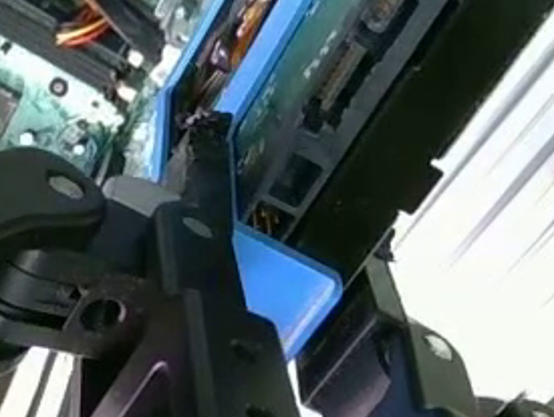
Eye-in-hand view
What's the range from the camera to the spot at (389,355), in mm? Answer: about 126 millimetres
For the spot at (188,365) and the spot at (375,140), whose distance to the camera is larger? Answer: the spot at (375,140)
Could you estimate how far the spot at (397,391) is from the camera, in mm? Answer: about 116 millimetres
